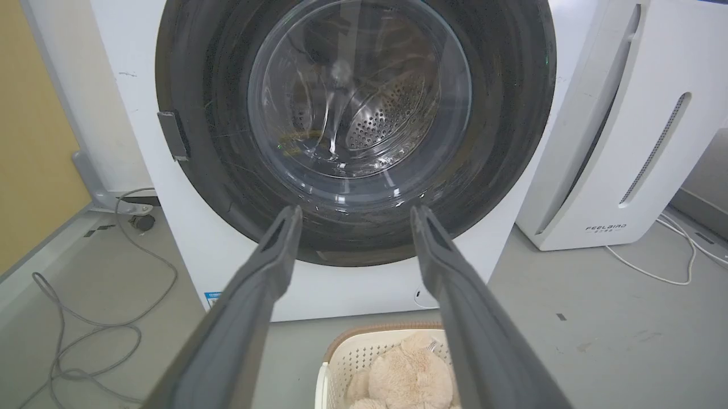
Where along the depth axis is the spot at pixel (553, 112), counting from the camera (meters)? 0.405 m
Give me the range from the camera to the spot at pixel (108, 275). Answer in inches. 29.0 in
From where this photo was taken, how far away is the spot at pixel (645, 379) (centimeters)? 53.5 cm
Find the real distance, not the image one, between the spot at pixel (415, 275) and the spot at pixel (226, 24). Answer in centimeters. 51.9 cm
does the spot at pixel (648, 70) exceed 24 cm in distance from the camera yes
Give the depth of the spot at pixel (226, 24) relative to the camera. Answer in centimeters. 29.6 cm
